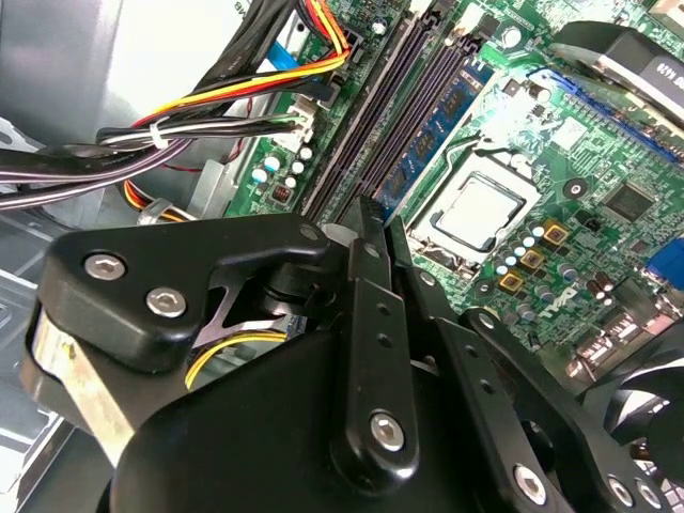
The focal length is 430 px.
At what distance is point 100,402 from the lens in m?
0.069

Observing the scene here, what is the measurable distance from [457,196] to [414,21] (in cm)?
9.0

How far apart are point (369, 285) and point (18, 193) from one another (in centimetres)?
13.9

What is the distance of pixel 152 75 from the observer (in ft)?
0.727

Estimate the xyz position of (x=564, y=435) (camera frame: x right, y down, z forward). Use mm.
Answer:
(50, 40, 93)

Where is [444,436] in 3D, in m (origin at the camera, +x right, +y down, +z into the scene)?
(0.019, 0.034, 0.078)

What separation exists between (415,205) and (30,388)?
0.616 ft

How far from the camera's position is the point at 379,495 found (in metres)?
0.062

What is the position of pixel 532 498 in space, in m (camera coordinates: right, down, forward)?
(0.029, 0.037, 0.063)

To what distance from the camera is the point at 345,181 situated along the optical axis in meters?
0.221

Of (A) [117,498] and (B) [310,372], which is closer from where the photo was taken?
(A) [117,498]

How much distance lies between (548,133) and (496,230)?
5.5cm

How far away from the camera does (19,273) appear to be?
219 millimetres

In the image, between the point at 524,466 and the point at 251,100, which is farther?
the point at 251,100

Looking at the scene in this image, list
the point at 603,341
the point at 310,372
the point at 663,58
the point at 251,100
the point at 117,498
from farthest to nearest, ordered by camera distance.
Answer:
the point at 603,341 → the point at 251,100 → the point at 663,58 → the point at 310,372 → the point at 117,498

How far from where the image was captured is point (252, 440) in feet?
0.203

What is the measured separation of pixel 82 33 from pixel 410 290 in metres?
0.215

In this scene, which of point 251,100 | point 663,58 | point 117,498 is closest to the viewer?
point 117,498

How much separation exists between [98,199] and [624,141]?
0.832ft

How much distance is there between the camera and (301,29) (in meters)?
0.196

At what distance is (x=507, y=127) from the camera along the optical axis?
0.207m

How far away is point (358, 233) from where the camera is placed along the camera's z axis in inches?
5.60

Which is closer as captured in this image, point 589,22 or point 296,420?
point 296,420
